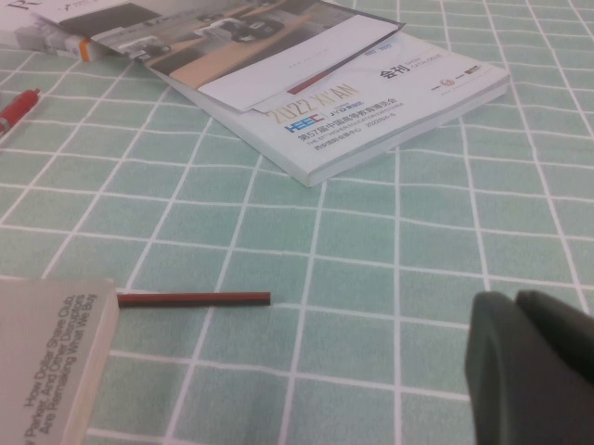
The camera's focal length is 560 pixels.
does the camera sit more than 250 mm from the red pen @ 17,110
Yep
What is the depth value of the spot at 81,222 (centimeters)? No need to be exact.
34 cm
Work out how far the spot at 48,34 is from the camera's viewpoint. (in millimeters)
524 mm
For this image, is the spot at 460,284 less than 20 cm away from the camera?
Nope
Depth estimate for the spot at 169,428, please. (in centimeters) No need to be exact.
24 cm
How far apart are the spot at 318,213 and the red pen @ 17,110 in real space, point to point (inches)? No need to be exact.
10 in
